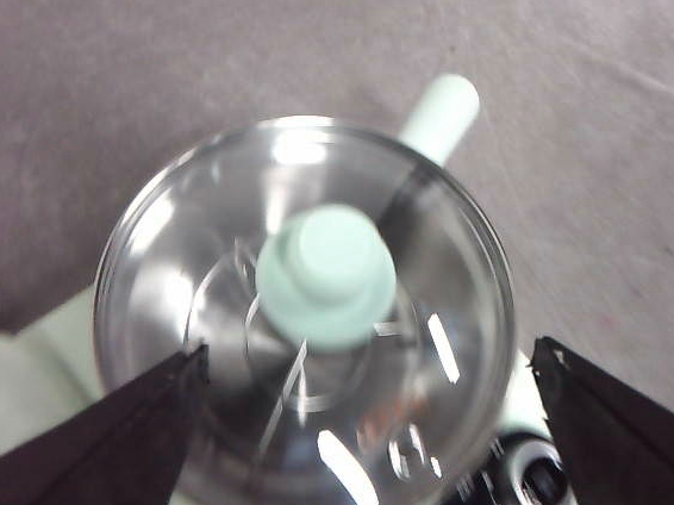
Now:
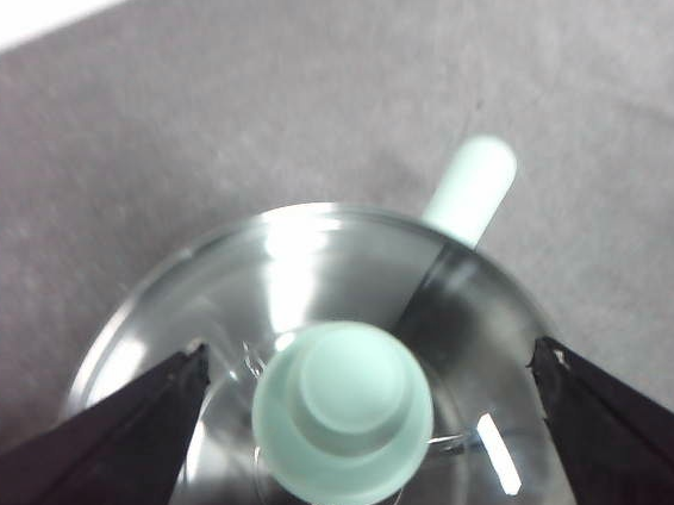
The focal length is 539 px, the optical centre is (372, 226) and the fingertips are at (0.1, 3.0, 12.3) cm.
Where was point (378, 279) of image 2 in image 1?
[355, 192]
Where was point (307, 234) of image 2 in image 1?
[299, 143]
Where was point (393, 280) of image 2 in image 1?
[368, 194]
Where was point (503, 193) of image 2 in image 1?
[465, 128]
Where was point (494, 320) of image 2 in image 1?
[455, 236]
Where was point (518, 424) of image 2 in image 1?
[462, 325]
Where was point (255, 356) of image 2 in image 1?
[245, 252]
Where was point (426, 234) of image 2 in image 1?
[403, 152]
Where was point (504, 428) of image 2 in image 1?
[449, 328]
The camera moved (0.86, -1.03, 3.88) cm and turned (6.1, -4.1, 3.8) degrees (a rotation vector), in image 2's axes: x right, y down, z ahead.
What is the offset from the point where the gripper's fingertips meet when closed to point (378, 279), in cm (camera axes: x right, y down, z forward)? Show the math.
Match in image 1: (355, 192)
Lens distortion: small
Corrected for the turn = (355, 192) rotated by (-6.1, 4.1, -3.8) degrees = (393, 249)
Parallax in y = 249 - 279 = -30 px
Pixels from centre = 249 - 226 = 23 px
Depth = (focal length * move down - pixels from centre * move ahead) / parallax = (539 * (-1.03) - 23 * 3.88) / (-30) = (-555.17 - 89.24) / (-30) = -644.41 / (-30) = 21.5 cm
Right of the camera = (x - centre x) * depth / focal length = (378 - 372) * 21.5 / 539 = 0.2 cm
Down from the camera = (y - centre y) * depth / focal length = (279 - 226) * 21.5 / 539 = 2.1 cm
From the fingertips = (right, down, depth) - fingertips = (0.2, 2.1, 21.5) - (0.1, 3.0, 12.3) = (0.1, -0.9, 9.2) cm
Between the fingers? no
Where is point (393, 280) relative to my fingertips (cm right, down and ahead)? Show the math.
Match in image 1: (368, 194)
Lens distortion: small
Corrected for the turn = (368, 194) rotated by (-6.1, 4.1, -3.8) degrees = (406, 250)
Parallax in y = 250 - 280 = -30 px
Pixels from centre = 250 - 226 = 24 px
Depth = (focal length * move down - pixels from centre * move ahead) / parallax = (539 * (-1.03) - 24 * 3.88) / (-30) = (-555.17 - 93.12) / (-30) = -648.29 / (-30) = 21.6 cm
Right of the camera = (x - centre x) * depth / focal length = (393 - 372) * 21.6 / 539 = 0.8 cm
Down from the camera = (y - centre y) * depth / focal length = (280 - 226) * 21.6 / 539 = 2.2 cm
From the fingertips = (right, down, depth) - fingertips = (0.8, 2.2, 21.6) - (0.1, 3.0, 12.3) = (0.7, -0.8, 9.3) cm
Between the fingers? no
